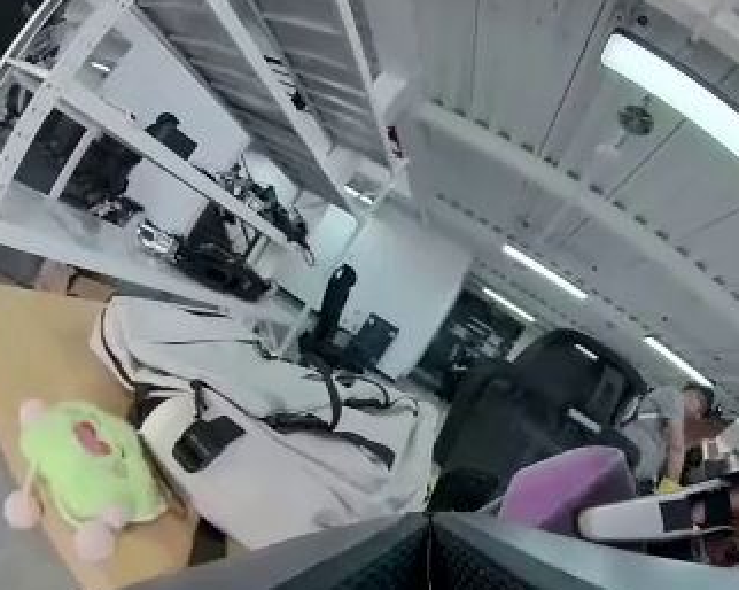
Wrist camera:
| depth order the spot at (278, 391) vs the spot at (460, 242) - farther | the spot at (460, 242) |
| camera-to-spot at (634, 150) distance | 7 feet |
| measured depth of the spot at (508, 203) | 13 feet |
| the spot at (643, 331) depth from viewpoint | 13 feet |
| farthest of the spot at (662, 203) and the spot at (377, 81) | the spot at (377, 81) |
